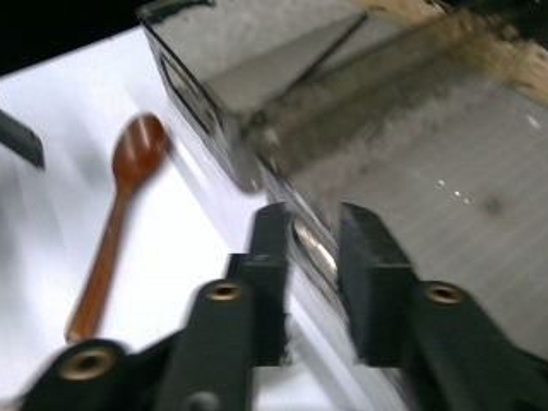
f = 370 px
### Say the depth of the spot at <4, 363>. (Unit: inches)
Around 8.5 in.

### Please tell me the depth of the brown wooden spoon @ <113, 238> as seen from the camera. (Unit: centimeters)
The depth is 25.0 cm.

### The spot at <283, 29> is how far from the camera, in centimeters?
Roughly 36.9 cm.

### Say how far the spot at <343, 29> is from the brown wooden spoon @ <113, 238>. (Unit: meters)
It comes to 0.305 m.

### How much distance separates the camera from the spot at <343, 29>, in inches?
That's 15.2 in.

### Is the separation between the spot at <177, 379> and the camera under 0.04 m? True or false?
false

